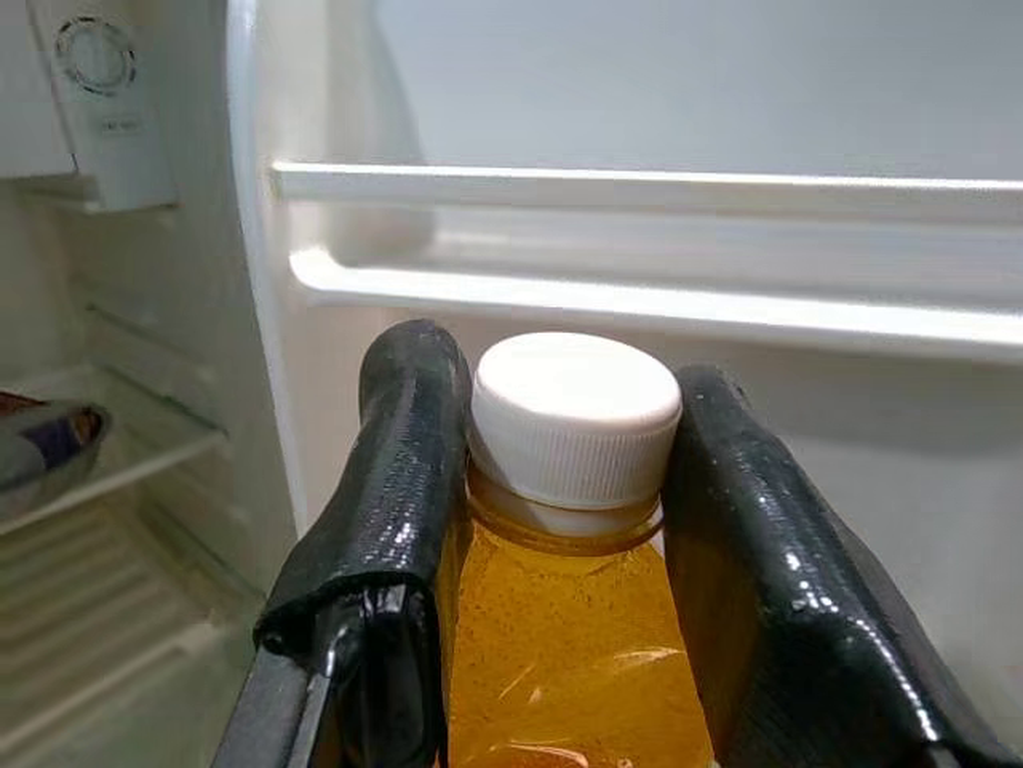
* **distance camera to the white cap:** 8cm
